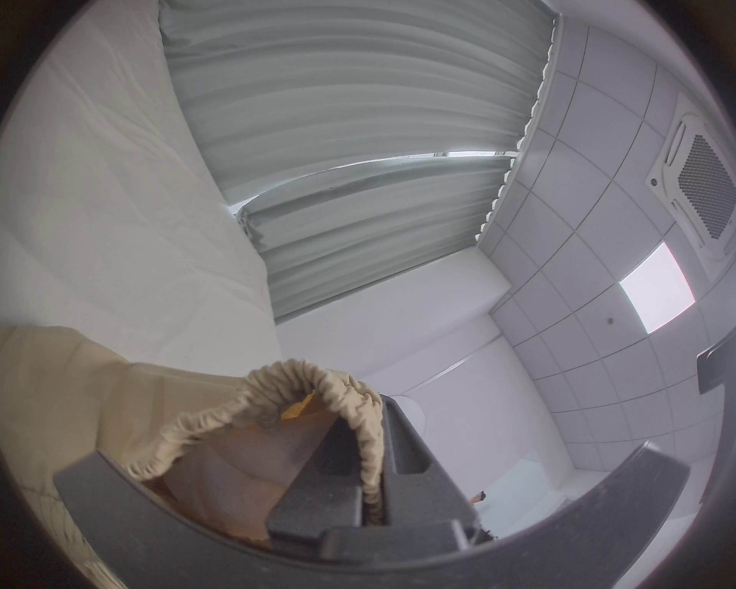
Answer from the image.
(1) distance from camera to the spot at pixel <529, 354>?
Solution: approx. 2.28 metres
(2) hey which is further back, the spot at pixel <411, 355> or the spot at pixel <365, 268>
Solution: the spot at pixel <411, 355>
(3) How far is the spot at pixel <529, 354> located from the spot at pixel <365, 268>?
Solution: approx. 2.60 metres
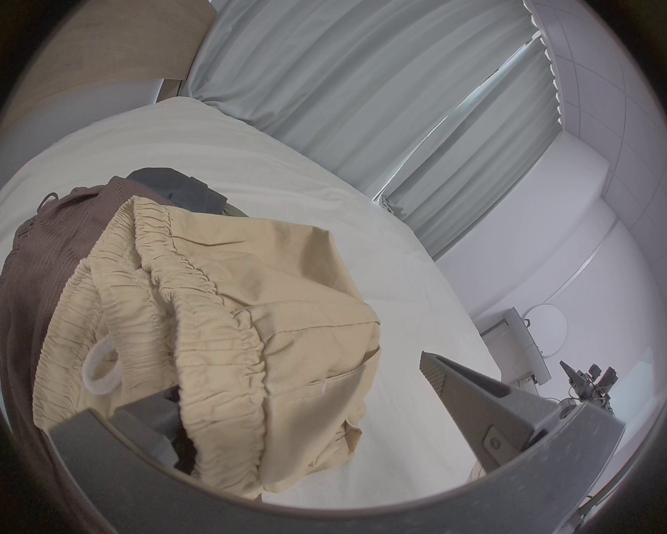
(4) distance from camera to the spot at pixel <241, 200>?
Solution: approx. 0.31 metres
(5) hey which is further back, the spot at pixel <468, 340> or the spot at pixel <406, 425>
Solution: the spot at pixel <468, 340>
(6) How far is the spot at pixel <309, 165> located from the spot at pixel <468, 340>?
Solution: approx. 1.16 metres
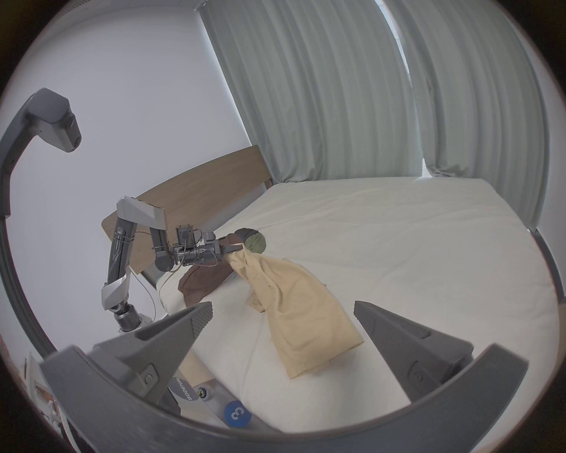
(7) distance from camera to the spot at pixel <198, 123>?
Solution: approx. 1.06 metres
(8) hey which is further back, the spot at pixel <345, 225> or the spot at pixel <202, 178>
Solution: the spot at pixel <202, 178>
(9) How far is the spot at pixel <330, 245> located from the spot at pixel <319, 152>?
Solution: approx. 1.00 metres
